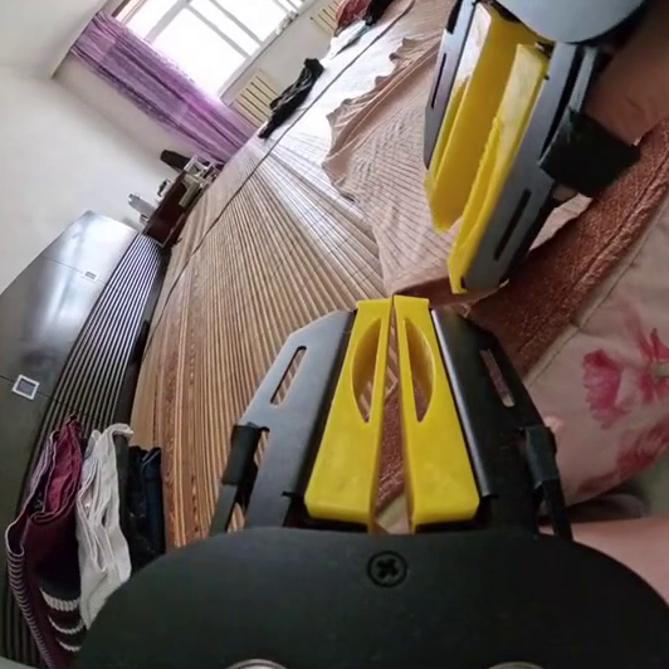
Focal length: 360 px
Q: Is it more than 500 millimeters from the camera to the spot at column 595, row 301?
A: No.
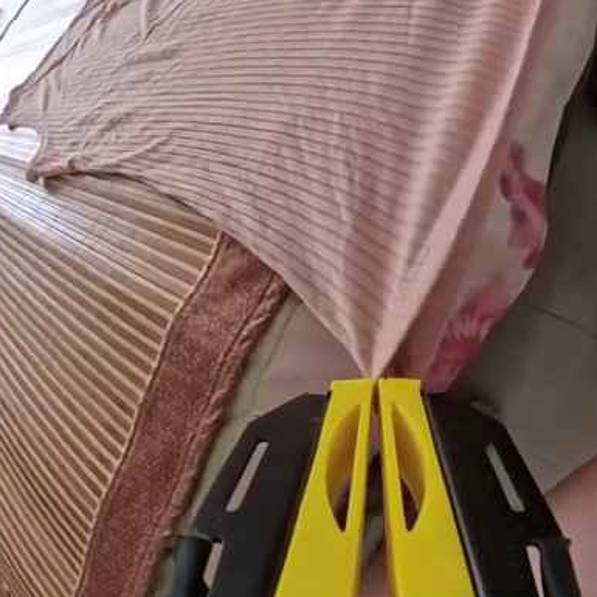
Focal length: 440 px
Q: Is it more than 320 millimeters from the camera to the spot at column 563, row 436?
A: Yes.
